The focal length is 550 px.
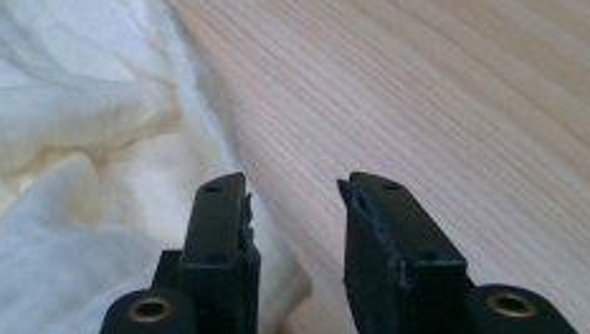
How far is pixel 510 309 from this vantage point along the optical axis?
0.070 m

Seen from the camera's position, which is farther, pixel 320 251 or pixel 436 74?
pixel 436 74

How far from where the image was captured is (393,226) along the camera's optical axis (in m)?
0.082

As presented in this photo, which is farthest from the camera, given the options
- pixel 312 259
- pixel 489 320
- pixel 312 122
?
pixel 312 122

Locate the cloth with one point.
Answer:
[29,168]

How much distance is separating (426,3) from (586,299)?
11.1 centimetres

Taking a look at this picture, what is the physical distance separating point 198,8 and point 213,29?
0.50 inches

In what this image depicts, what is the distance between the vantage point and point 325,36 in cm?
19.4

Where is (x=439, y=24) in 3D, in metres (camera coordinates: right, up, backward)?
(0.049, 0.049, -0.195)

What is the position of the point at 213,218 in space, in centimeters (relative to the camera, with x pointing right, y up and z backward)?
(-1.3, -0.8, -8.4)

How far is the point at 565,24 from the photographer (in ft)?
0.635

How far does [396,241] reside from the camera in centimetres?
7.8

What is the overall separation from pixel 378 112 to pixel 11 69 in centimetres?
12.3

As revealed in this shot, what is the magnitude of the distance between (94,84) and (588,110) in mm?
155

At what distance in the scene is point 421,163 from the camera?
16.7 cm

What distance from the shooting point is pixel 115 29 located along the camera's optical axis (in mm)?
198

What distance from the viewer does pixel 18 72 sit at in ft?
0.585

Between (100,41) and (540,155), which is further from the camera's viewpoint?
(100,41)
